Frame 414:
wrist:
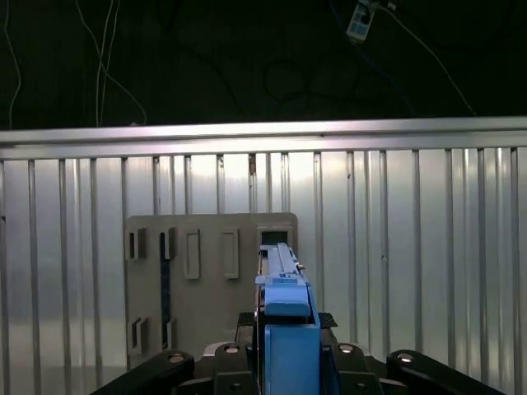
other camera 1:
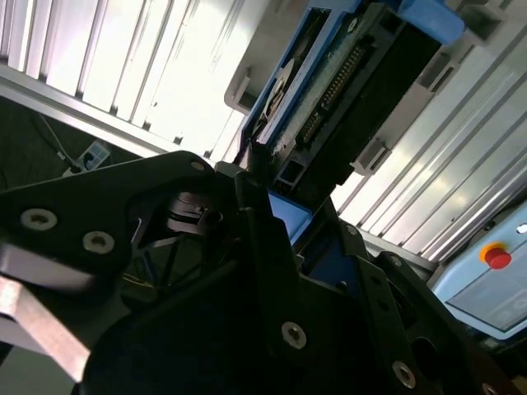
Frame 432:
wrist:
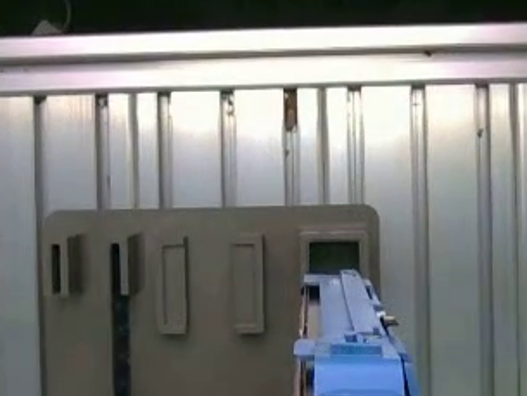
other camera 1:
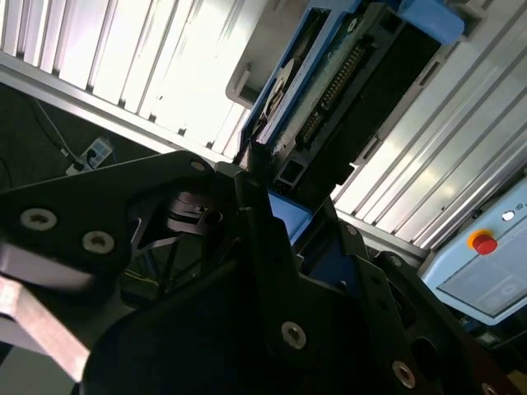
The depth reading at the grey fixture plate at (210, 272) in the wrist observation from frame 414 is 15.5 in.
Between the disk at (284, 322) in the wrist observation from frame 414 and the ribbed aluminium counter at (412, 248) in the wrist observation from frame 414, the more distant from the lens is the ribbed aluminium counter.
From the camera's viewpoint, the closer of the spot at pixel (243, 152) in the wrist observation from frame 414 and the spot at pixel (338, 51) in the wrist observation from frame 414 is the spot at pixel (243, 152) in the wrist observation from frame 414.
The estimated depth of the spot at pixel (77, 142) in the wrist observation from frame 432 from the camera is 17.4 in.
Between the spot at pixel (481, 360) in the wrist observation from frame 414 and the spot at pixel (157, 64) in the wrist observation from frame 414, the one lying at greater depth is the spot at pixel (157, 64) in the wrist observation from frame 414.
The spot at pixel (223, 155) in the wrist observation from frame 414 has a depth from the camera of 16.0 in.
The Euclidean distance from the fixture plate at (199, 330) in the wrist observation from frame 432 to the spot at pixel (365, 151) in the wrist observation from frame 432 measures 6.0 in.
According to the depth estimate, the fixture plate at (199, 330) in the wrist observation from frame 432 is 16.8 in from the camera.
